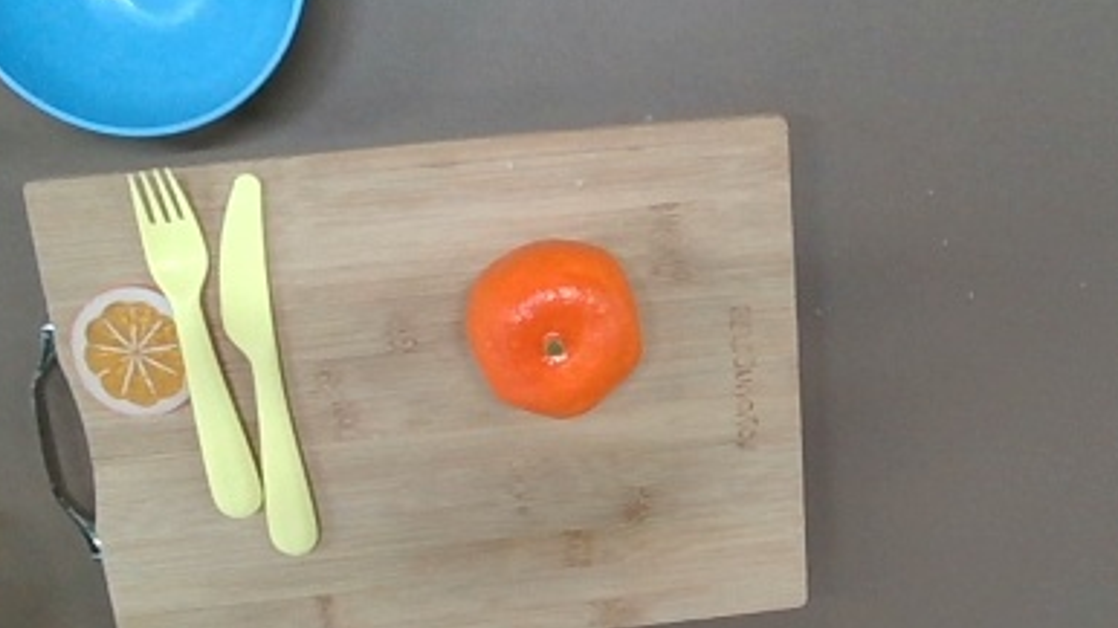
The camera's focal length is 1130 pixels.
In this picture, how far from the camera is the wooden board located at (479,519)? No need to be exact. Tell me briefly.
0.53 m.

Find the depth of the orange located at (551,316). No need to be exact. Answer in a sentence.
I'd say 0.45 m.

Would you mind estimating how wide the orange located at (551,316) is? No need to be exact. Answer in a sentence.
That'd be about 0.07 m.

